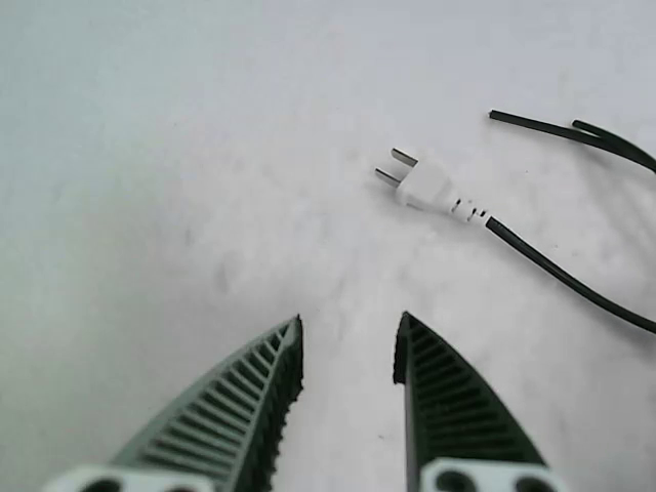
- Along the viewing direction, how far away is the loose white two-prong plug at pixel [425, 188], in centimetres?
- The depth is 18 cm.
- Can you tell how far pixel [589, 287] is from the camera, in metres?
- It's roughly 0.17 m from the lens.
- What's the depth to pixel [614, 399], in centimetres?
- Close to 16 cm.
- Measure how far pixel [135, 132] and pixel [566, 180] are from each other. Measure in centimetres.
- Somewhere around 18 cm.
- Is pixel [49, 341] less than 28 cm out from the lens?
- yes
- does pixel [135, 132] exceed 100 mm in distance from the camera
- yes
